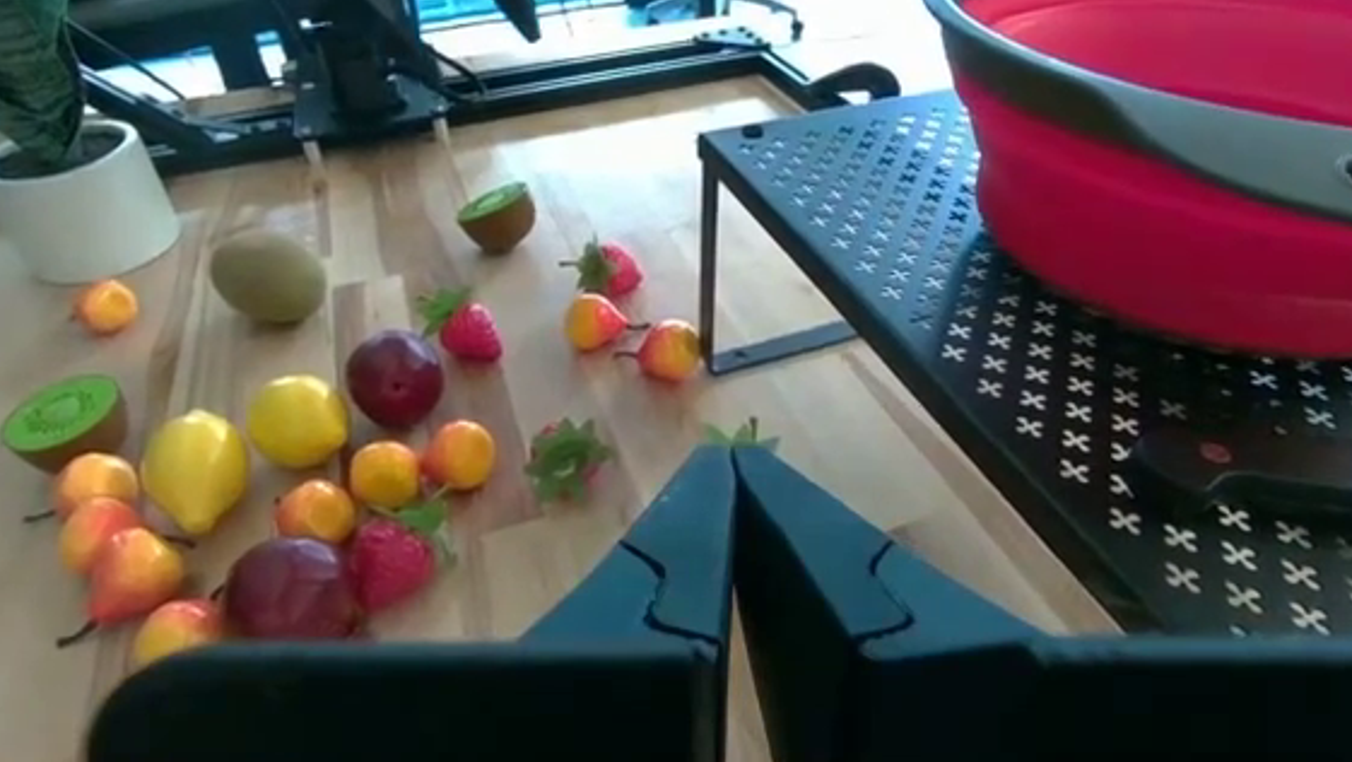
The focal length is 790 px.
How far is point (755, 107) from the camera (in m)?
0.706
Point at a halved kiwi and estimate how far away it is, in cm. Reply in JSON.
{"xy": [63, 423], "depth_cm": 36.6}
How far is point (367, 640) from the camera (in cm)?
30.8
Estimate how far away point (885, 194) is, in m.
0.296
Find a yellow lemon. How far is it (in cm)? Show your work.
Position in the image: (300, 418)
Opposite edges: (263, 387), (332, 455)
Apparent size = sqrt((332 - 263)**2 + (455 - 387)**2) = 97 px
Actual size ~ 4.6 cm
Depth = focal length * actual size / apparent size = 790 * 4.6 / 97 = 37.5 cm
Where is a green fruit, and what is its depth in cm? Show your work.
Position in the image: (268, 273)
Opposite edges: (216, 251), (319, 302)
Apparent size = sqrt((319 - 216)**2 + (302 - 251)**2) = 115 px
Actual size ~ 6.4 cm
Depth = focal length * actual size / apparent size = 790 * 6.4 / 115 = 44.0 cm
